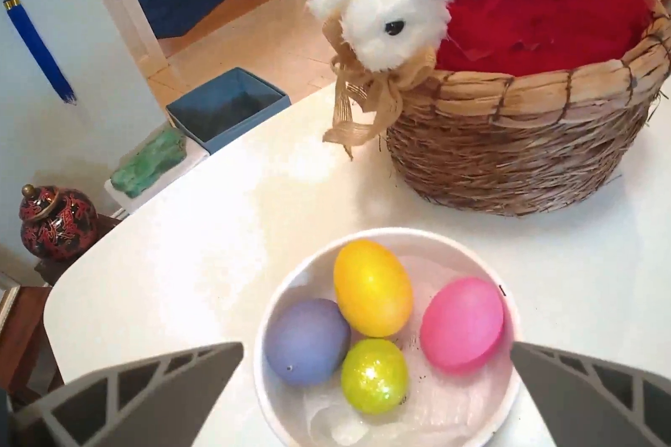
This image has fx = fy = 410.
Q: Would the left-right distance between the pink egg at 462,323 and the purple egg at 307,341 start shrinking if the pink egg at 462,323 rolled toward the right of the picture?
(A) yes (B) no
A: B
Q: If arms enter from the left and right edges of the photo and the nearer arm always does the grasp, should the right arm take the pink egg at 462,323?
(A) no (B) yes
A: B
